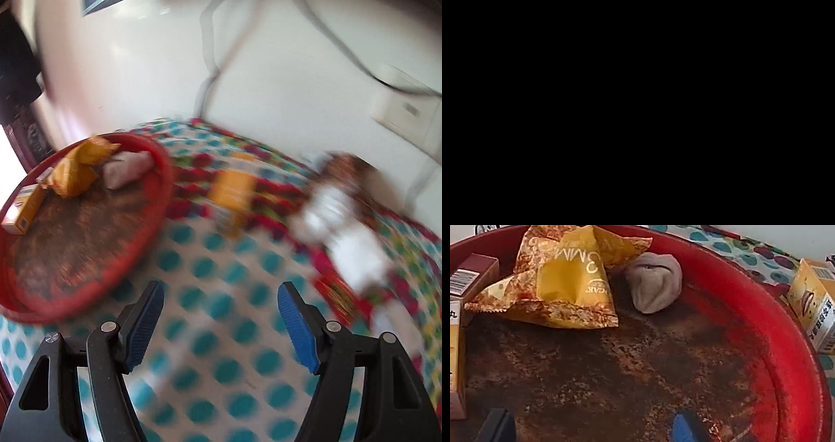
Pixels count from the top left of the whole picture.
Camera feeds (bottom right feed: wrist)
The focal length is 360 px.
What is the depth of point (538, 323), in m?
0.273
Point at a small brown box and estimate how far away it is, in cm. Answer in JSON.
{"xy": [468, 279], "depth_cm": 27.4}
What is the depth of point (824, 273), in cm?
29.5
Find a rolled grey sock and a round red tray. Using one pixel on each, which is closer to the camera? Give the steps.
Rolled grey sock: at (655, 282), depth ~ 29.0 cm
Round red tray: at (792, 325), depth ~ 25.0 cm
Comparison: 25.0 < 29.0
Closer: round red tray
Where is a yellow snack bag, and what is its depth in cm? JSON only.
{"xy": [567, 279], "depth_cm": 25.4}
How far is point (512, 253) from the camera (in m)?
0.327
